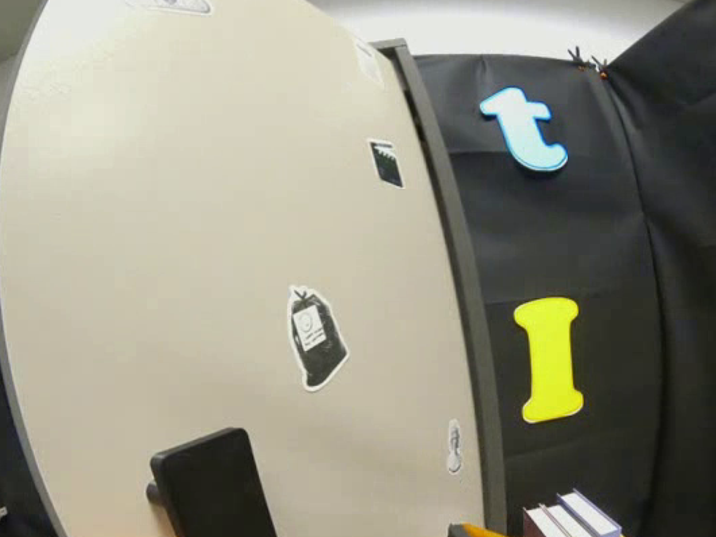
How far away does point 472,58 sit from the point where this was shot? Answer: About 36.6 inches
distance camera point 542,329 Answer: About 32.3 inches
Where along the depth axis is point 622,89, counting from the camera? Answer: About 34.3 inches
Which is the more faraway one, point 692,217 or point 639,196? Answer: Point 639,196
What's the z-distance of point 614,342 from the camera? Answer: About 31.8 inches
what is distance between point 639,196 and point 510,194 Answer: About 12.8 inches
